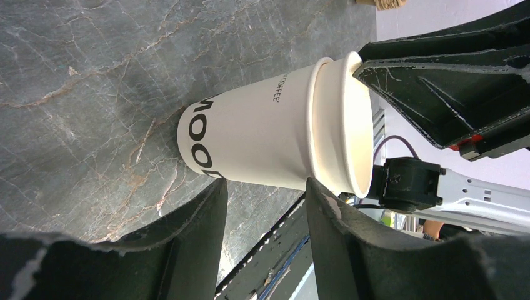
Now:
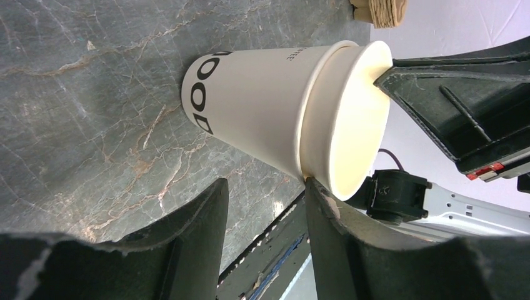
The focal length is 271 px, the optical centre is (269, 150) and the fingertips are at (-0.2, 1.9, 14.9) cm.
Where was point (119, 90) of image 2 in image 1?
[106, 110]
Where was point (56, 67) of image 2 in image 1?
[40, 96]
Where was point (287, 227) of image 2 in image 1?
[296, 223]
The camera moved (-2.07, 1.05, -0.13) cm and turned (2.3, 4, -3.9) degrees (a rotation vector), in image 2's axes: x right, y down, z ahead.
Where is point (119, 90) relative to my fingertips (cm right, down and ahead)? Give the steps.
Same point in image 1: (106, 110)
Lens distortion: small
Corrected for the turn = (106, 110) rotated by (-2.3, -4, 3.9) degrees = (83, 107)
Parallax in x = 83 - 119 = -36 px
Pixels from centre = 83 - 269 = -186 px
Depth = (focal length * move right - pixels from centre * move ahead) / parallax = (271 * (-2.07) - (-186) * (-0.13)) / (-36) = (-560.97 - 24.18) / (-36) = -585.15 / (-36) = 16.3 cm
Right of the camera = (x - centre x) * depth / focal length = (119 - 269) * 16.3 / 271 = -9.0 cm
Down from the camera = (y - centre y) * depth / focal length = (90 - 150) * 16.3 / 271 = -3.6 cm
From the fingertips = (right, down, depth) - fingertips = (-9.0, -3.6, 16.3) - (-0.2, 1.9, 14.9) = (-8.8, -5.5, 1.4) cm
If I closed now, would that point be between the fingertips? no
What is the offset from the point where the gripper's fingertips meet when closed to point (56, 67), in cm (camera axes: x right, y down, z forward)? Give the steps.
Same point in image 1: (40, 96)
Lens distortion: small
Corrected for the turn = (40, 96) rotated by (-2.3, -4, 3.9) degrees = (12, 87)
Parallax in x = 12 - 56 = -44 px
Pixels from centre = 12 - 269 = -257 px
Depth = (focal length * move right - pixels from centre * move ahead) / parallax = (271 * (-2.07) - (-257) * (-0.13)) / (-44) = (-560.97 - 33.41) / (-44) = -594.38 / (-44) = 13.5 cm
Right of the camera = (x - centre x) * depth / focal length = (56 - 269) * 13.5 / 271 = -10.6 cm
Down from the camera = (y - centre y) * depth / focal length = (67 - 150) * 13.5 / 271 = -4.1 cm
From the fingertips = (right, down, depth) - fingertips = (-10.6, -4.1, 13.5) - (-0.2, 1.9, 14.9) = (-10.4, -6.0, -1.4) cm
If I closed now, would that point be between the fingertips? no
